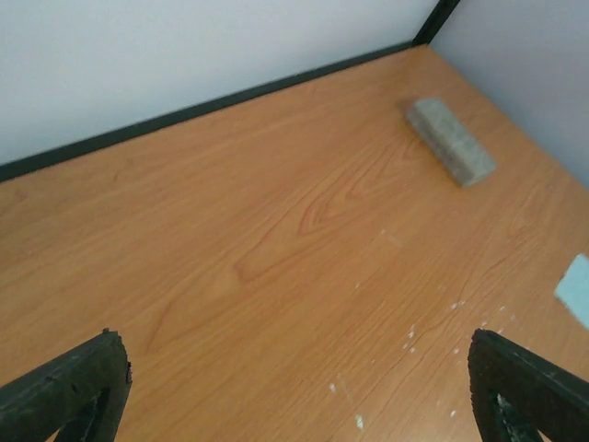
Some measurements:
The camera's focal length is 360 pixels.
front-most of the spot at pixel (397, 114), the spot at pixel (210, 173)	the spot at pixel (210, 173)
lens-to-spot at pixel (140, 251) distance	0.344 metres
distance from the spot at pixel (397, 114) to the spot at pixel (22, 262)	0.559 metres
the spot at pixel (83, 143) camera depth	0.396 metres
